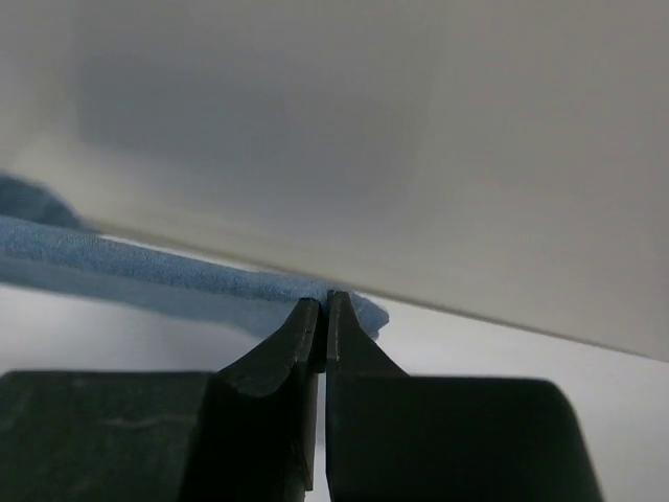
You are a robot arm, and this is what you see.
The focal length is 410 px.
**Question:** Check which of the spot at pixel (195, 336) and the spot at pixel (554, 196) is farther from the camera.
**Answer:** The spot at pixel (195, 336).

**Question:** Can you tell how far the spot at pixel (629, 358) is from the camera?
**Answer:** 54.0 cm.

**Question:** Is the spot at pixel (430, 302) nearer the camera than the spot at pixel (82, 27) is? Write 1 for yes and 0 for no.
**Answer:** 0

